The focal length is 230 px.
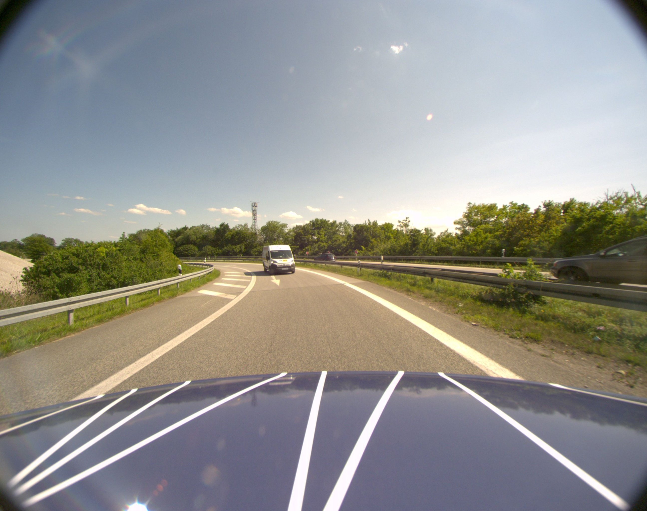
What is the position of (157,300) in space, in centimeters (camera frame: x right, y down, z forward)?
(-660, 169, 896)

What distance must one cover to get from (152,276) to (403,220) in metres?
36.4

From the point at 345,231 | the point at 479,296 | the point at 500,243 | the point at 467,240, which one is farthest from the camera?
the point at 345,231

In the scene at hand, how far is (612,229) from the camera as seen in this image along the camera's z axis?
40.3ft

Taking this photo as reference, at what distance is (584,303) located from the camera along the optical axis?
4186 mm

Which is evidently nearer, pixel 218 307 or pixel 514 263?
pixel 218 307

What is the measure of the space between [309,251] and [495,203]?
35.5 m

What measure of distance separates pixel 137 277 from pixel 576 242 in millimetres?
25687

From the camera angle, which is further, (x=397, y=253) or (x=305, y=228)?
(x=305, y=228)

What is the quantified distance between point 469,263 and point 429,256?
185 inches

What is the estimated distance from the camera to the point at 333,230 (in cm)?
5928

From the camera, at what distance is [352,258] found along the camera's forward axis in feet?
132

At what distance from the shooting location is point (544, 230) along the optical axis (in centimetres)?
1677

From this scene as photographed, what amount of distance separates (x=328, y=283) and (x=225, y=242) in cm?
7067

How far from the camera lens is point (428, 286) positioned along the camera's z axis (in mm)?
9271

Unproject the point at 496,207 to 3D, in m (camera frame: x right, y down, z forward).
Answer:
(19.49, -5.72, 25.75)

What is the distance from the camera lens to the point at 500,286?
582 cm

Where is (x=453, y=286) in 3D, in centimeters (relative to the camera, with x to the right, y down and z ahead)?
(501, 111, 884)

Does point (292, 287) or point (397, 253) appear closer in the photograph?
point (292, 287)

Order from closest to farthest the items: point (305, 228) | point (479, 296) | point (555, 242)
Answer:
point (479, 296) < point (555, 242) < point (305, 228)

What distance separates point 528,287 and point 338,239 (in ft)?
135

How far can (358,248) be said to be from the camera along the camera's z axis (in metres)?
43.2

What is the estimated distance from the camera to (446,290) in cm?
832
